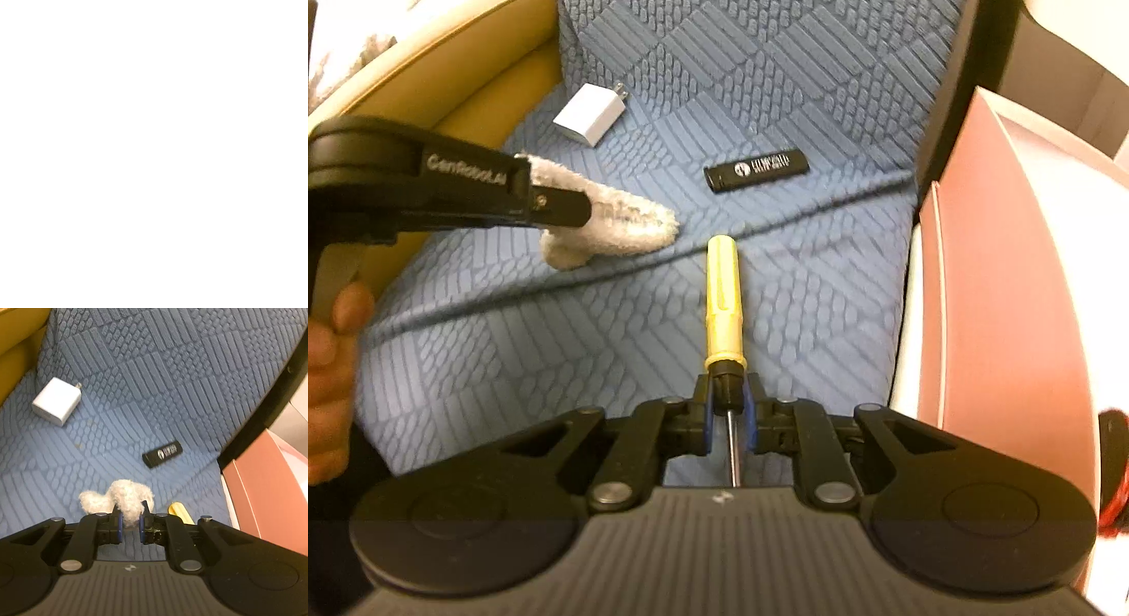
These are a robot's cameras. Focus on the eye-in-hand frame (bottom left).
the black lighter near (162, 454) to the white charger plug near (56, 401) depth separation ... 8 cm
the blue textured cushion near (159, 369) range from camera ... 29 cm
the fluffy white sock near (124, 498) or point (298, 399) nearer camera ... The fluffy white sock near (124, 498)
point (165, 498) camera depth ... 28 cm
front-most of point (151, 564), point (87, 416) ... Point (151, 564)
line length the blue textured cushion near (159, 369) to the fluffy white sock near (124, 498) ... 22 cm
